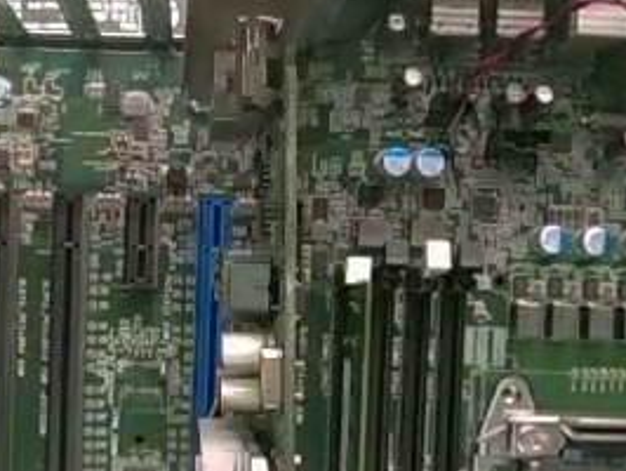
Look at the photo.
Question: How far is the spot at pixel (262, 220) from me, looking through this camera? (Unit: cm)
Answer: It's about 26.9 cm away.

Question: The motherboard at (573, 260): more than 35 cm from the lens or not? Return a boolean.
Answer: false

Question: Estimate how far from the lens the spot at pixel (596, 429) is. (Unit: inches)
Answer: Looks like 10.9 in.

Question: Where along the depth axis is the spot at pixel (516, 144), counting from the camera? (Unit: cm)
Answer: Roughly 26.9 cm.

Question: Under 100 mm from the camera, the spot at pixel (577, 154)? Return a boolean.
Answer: false

